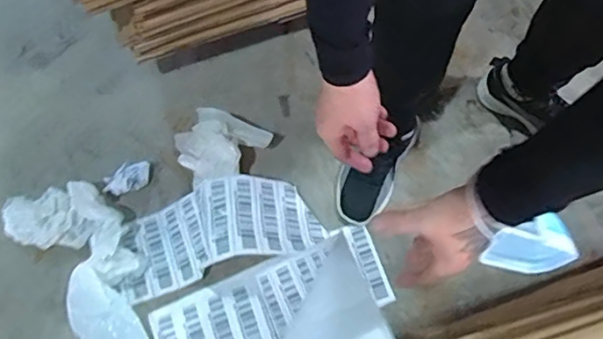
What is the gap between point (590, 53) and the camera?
31.81 inches

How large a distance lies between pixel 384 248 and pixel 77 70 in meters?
0.76

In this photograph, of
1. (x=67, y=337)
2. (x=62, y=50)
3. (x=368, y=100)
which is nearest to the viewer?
(x=368, y=100)

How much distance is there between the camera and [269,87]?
114.2 centimetres

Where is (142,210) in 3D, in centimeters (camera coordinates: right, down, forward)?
(-31.4, 8.1, 107.2)

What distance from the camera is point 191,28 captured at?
102.9cm

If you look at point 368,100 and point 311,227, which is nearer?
point 368,100

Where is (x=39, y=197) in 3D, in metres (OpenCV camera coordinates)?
(-0.512, 0.054, 1.057)

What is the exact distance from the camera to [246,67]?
3.841ft

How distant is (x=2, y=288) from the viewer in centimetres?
102.0

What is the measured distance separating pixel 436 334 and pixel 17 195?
0.83 meters

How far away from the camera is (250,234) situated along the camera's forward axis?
935 millimetres

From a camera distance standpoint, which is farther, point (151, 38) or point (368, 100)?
point (151, 38)

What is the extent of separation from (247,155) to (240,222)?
0.576 feet

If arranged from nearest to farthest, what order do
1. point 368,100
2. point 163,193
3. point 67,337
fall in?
1. point 368,100
2. point 67,337
3. point 163,193

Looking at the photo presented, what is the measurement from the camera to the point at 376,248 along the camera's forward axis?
3.331ft

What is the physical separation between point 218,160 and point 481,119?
1.743ft

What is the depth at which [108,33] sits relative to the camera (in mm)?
1217

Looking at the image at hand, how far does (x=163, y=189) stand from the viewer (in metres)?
1.09

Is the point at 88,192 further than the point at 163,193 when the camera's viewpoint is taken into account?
No

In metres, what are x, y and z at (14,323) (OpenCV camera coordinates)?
(-0.524, 0.281, 0.989)

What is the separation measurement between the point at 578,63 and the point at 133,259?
81.8 centimetres

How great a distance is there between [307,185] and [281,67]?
0.26m
